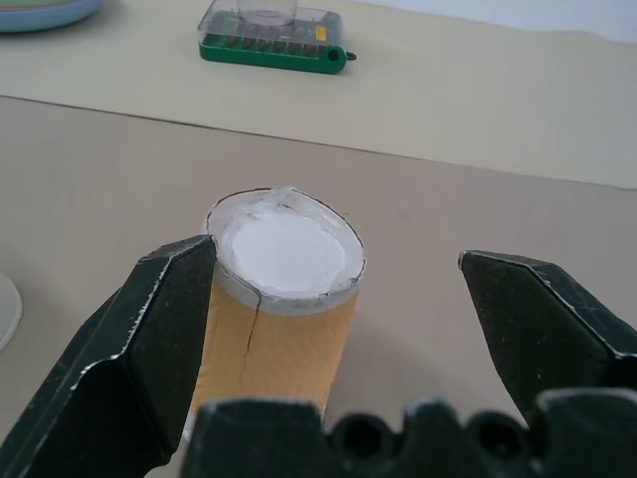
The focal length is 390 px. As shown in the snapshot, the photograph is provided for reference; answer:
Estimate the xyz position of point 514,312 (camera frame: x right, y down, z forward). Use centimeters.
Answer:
(3.9, 1.5, 7.8)

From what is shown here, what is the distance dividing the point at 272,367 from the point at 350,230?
0.05 metres

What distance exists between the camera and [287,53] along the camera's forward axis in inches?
15.72

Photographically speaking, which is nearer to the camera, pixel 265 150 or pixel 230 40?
pixel 265 150

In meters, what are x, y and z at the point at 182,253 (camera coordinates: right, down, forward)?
(-0.027, 0.003, 0.079)

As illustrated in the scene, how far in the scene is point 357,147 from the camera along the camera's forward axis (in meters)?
0.32

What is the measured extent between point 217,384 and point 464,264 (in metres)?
0.08

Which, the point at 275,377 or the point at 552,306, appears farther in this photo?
the point at 275,377

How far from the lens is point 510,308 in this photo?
80 mm

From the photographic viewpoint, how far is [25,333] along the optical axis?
0.580 ft

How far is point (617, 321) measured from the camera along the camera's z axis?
62 mm

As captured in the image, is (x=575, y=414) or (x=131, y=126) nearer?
(x=575, y=414)

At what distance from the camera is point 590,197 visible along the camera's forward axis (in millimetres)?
311

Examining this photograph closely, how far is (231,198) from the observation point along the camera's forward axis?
0.13m

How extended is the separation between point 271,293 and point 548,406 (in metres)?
0.07

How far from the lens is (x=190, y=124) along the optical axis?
12.58 inches

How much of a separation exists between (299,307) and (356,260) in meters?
0.02

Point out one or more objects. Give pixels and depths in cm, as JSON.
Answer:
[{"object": "cup", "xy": [282, 299], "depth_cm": 10.4}]
